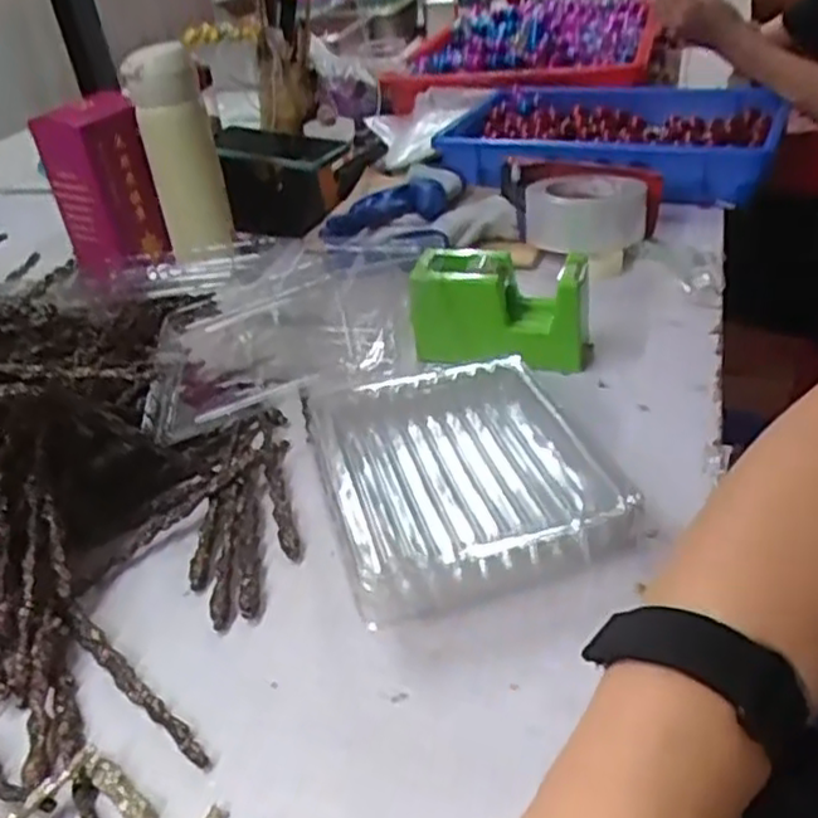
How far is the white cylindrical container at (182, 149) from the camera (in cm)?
75.1
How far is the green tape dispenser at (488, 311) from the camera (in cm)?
63.6
